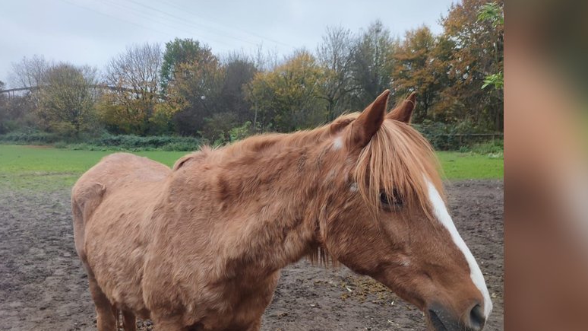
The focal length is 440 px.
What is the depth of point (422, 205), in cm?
142.1
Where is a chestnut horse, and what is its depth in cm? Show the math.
Pixel: (251, 237)
Edges: (95, 303), (441, 189)
Apparent span = sqrt((441 - 95)^2 + (303 - 189)^2) = 364 px
Real span ≈ 140.0 cm
Distance = focal length * real span / apparent span = 440 * 140.0 / 364 = 169.2 cm
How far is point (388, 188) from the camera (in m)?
1.415
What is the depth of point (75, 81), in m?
2.175
